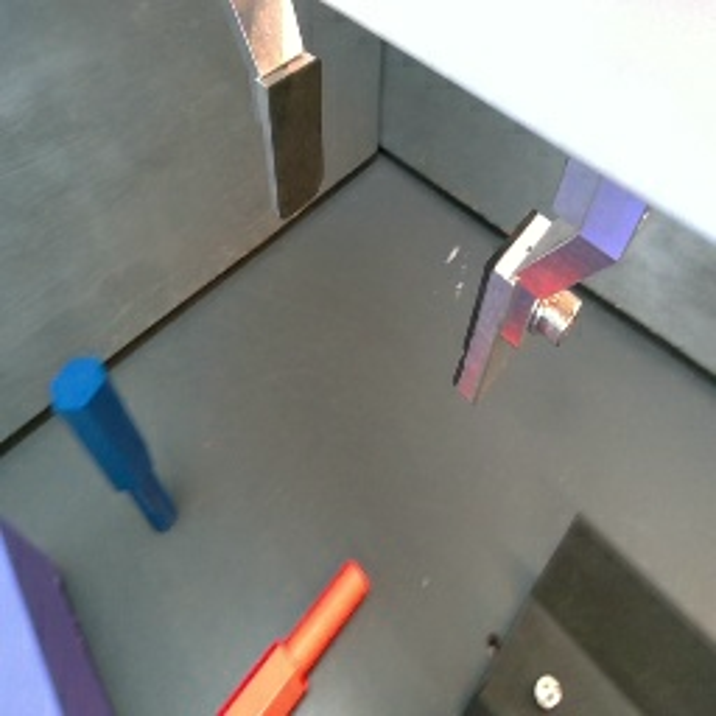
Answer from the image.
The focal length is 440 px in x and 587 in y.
- Compute the depth of the surface at [216, 569] in camera coordinates. In inches, please. A rough figure will do. Digits only.
= 9
- Depth comparison between the surface at [149, 611] and the surface at [446, 317]: which is farther?
= surface at [446, 317]
- From the surface at [351, 216], how far is the surface at [521, 331]? In inches, please. A rough figure will do. Digits only.
= 12
- Need depth of the surface at [622, 462] from the camera. In inches, please. A rough figure will do. Digits only.
= 10
- am i right that the surface at [521, 331] is further from camera than the surface at [432, 48]
= yes
- please estimate depth for the surface at [351, 216]
In inches, please. A rough figure will do. Digits only.
= 15
- How long would a straight line from the surface at [149, 611] to the surface at [622, 462] be? In inches, please. A rough figure will do. Digits only.
= 11
